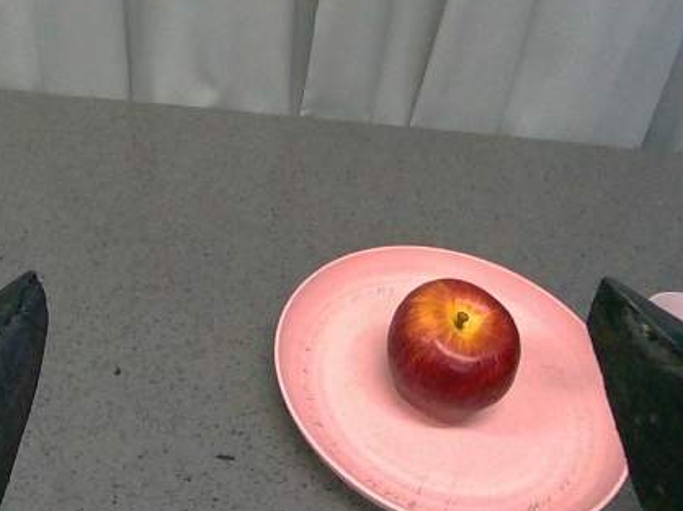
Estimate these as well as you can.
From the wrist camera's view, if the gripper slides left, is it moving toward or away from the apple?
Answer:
Away from.
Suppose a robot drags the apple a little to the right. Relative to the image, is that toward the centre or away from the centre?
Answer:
Away from the centre.
